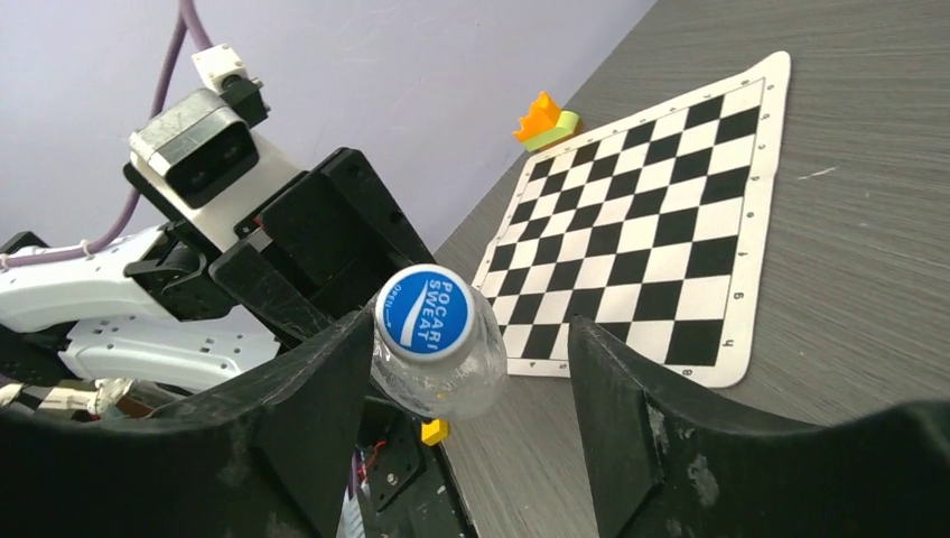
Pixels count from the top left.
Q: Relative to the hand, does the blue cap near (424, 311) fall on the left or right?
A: left
